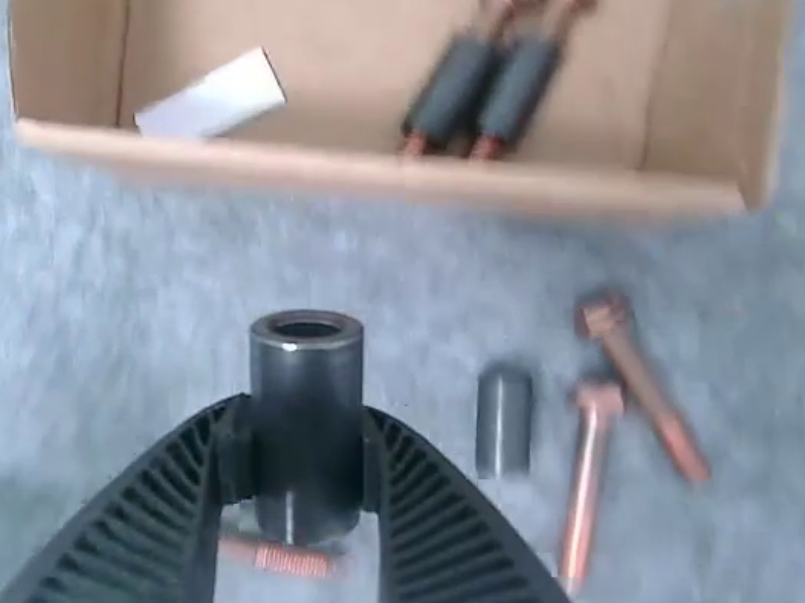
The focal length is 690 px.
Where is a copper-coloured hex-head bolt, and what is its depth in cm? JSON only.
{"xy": [601, 315], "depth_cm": 22.5}
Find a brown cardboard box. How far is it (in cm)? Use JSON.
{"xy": [656, 124], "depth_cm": 22.7}
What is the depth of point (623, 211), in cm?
20.0
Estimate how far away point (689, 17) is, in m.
0.213
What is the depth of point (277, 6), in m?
0.236
